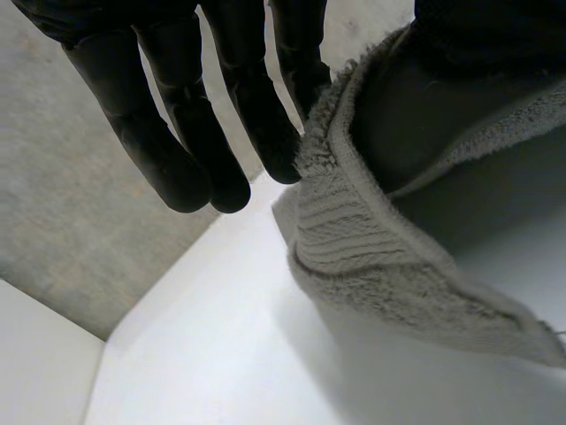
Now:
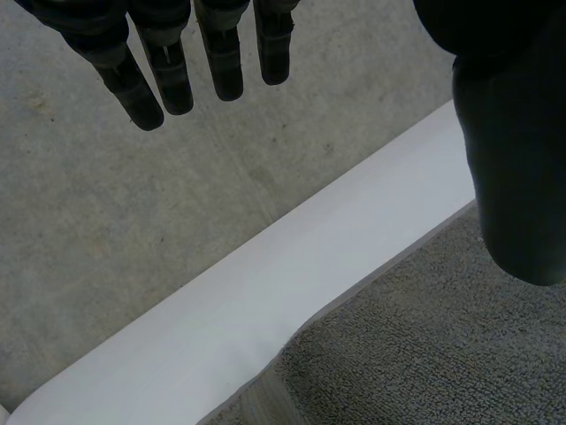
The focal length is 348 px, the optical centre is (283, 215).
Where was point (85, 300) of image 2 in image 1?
[138, 238]
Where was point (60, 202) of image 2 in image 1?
[85, 147]
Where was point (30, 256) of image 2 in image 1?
[75, 206]
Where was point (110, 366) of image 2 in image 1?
[174, 292]
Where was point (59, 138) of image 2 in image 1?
[62, 80]
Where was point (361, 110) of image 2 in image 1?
out of view
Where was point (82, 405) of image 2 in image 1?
[158, 329]
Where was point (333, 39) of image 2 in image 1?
out of view
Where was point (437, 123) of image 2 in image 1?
out of view
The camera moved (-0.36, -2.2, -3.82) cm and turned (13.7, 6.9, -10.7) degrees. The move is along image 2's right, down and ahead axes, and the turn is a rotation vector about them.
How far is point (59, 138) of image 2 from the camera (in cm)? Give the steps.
In image 1: (62, 80)
Lens distortion: small
Corrected for the turn = (62, 80) rotated by (-13.7, -6.9, 10.7) degrees = (41, 120)
Shift in x = 41 − 59 = -18 px
Pixels from centre = 41 − 283 = -242 px
Depth = (focal length × move right − pixels from centre × move ahead) / shift = (348 × (-0.36) − (-242) × (-3.82)) / (-18) = (-125.28 − 924.44) / (-18) = -1049.72 / (-18) = 58.3 cm
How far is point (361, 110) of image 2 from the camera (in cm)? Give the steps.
In image 1: out of view, so can't triangulate
Estimated depth ≈ 84.5 cm
